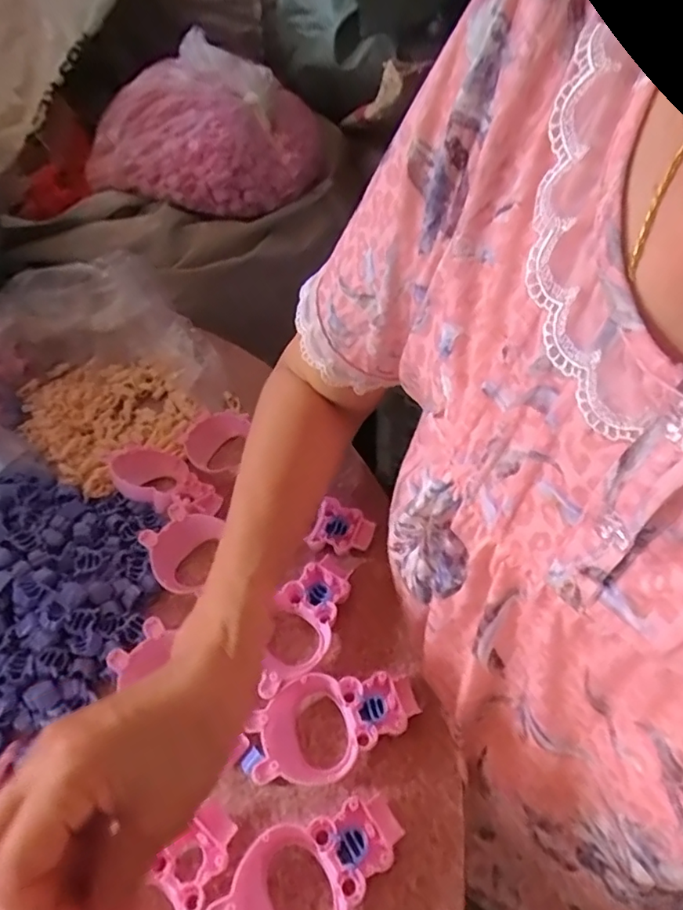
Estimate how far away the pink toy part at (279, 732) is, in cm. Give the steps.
Edge pixels: (257, 784), (401, 675)
True span ≈ 11.1 cm
Span in pixels = sqrt((401 - 257)^2 + (784 - 675)^2) = 181 px
Focal length ≈ 560 px
Depth = focal length * true span / span in pixels = 560 * 11.1 / 181 = 34.3 cm
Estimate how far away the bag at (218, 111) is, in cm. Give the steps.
Edge pixels: (87, 161), (324, 161)
True span ≈ 30.6 cm
Span in pixels = 324 - 87 = 237 px
Depth = focal length * true span / span in pixels = 560 * 30.6 / 237 = 72.3 cm
